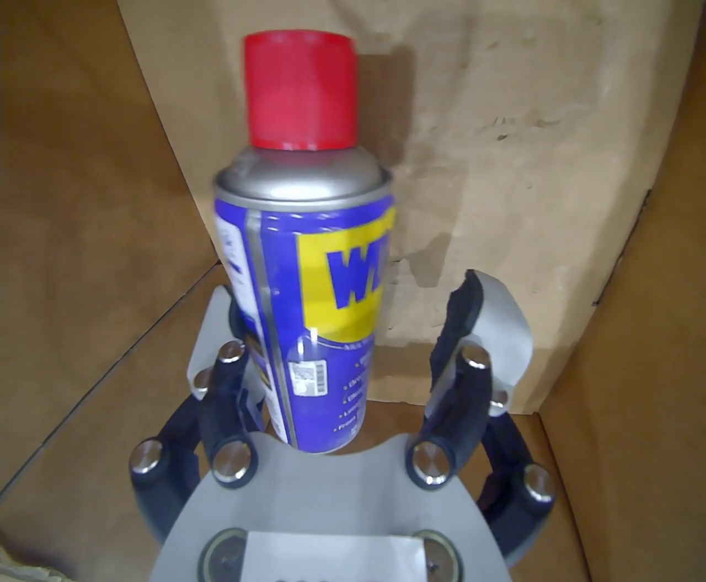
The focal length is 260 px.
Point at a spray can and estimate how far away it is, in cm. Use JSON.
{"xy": [305, 205], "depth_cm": 6.2}
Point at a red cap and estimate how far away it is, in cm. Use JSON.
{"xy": [300, 75], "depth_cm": 5.7}
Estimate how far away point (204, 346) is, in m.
0.087
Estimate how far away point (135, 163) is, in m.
0.111
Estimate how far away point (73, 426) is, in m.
0.086
